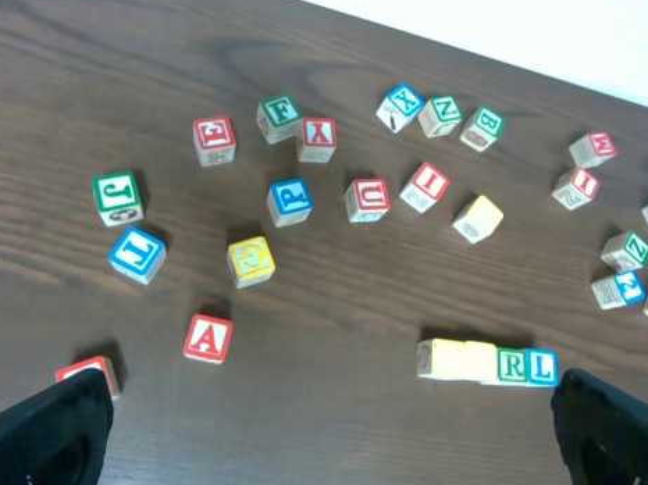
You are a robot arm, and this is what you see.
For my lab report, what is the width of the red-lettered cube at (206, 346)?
0.030 metres
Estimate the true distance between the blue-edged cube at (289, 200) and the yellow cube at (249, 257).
0.061 metres
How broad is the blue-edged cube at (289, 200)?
0.037 metres
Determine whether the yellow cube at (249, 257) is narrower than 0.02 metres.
No
